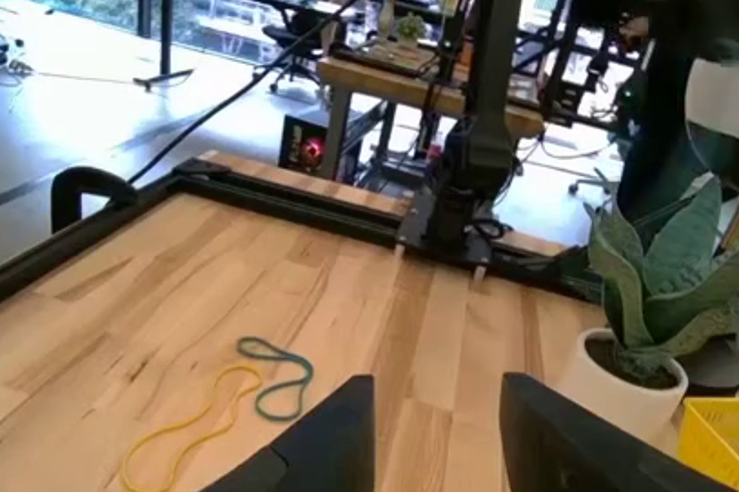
[request] How should I move — left/right, up/down — so the gripper aims at the white pot seen at column 634, row 407 in inches?
[reply] 7.6 inches right; 7.8 inches down
[request] How much does the wrist need to advance for the fingertips to be even with the white pot seen at column 634, row 407 in inches?
[reply] Roughly 13.1 inches
